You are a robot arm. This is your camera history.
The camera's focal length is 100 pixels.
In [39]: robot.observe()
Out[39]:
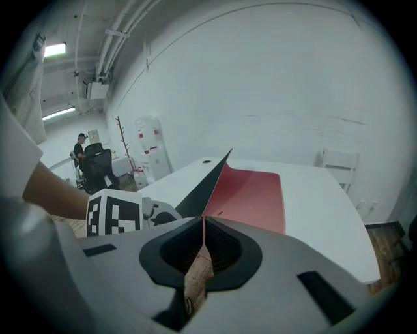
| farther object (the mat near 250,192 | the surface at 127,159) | surface at 127,159 |
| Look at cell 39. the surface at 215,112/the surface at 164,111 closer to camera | surface at 215,112 |
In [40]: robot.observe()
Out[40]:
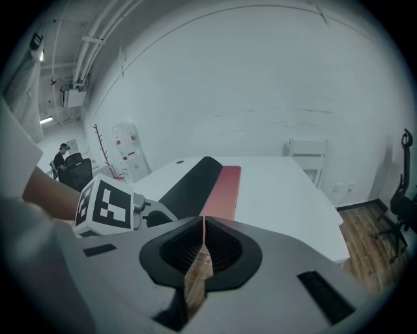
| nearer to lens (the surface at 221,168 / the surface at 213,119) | surface at 221,168 |
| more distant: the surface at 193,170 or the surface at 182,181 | surface at 193,170 |
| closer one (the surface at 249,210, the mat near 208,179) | surface at 249,210 |
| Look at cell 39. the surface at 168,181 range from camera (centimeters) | 50.8 |
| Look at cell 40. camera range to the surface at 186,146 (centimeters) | 93.5 |
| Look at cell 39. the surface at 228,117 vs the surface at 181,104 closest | surface at 228,117 |
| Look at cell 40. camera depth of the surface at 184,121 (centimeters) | 84.1 |
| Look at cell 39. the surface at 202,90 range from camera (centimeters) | 73.1 |
